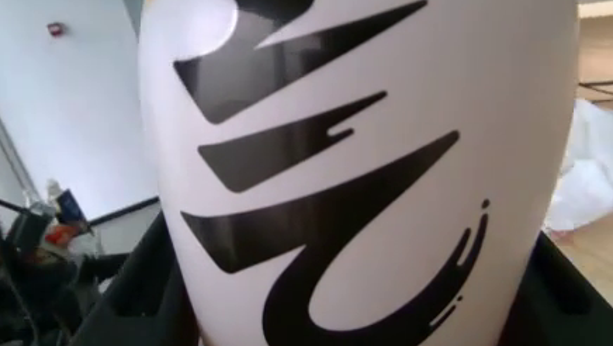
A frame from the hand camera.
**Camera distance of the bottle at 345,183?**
6.1 centimetres.

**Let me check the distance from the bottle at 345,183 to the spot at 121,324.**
Around 4.6 centimetres.

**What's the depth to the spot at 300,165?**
Roughly 6.0 centimetres.

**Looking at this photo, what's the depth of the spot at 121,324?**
Somewhere near 7.5 centimetres.

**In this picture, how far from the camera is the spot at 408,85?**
Approximately 5.7 centimetres.

